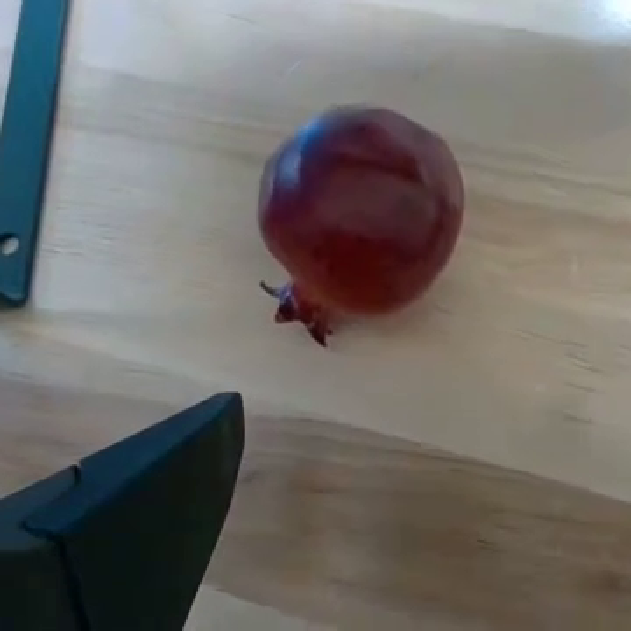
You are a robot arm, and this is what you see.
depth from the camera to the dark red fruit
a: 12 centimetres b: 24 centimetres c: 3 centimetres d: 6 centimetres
a

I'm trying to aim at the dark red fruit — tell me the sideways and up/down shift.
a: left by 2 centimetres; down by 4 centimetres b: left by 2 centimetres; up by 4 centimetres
b

